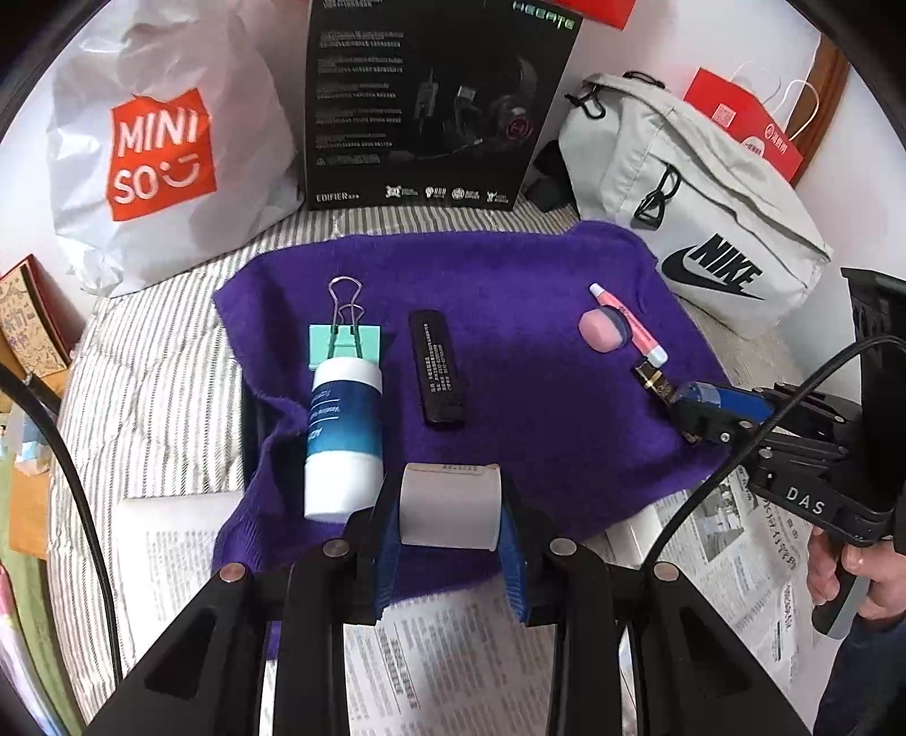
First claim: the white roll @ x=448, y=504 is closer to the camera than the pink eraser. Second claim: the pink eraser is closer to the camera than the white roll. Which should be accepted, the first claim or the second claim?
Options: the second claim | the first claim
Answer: the first claim
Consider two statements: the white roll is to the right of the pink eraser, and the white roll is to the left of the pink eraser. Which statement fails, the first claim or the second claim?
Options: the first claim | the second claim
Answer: the first claim
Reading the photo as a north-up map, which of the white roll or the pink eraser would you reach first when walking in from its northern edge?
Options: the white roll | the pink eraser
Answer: the pink eraser
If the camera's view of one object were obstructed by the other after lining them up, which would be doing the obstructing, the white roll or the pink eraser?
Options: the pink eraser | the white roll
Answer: the white roll
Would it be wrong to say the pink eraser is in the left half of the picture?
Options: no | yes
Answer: yes
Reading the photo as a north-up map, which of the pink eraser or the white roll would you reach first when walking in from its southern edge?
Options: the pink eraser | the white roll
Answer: the white roll
